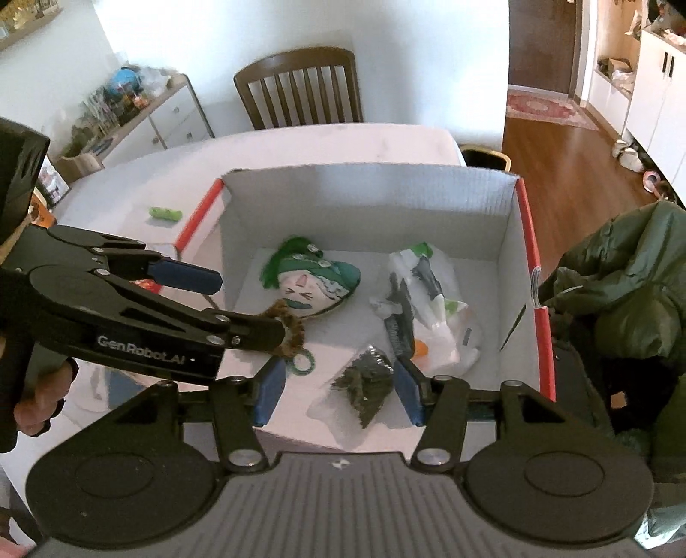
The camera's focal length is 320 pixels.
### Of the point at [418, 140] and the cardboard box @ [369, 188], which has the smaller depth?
the cardboard box @ [369, 188]

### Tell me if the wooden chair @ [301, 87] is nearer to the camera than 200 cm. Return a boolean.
true

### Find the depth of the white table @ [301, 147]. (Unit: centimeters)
49.7 cm

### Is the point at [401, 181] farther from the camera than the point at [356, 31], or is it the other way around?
the point at [356, 31]

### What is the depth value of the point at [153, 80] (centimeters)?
96.5 cm

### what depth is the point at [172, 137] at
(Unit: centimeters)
105.5 cm

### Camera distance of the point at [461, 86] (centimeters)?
96.0 cm

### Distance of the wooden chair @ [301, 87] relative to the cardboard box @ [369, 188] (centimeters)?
99.1 cm

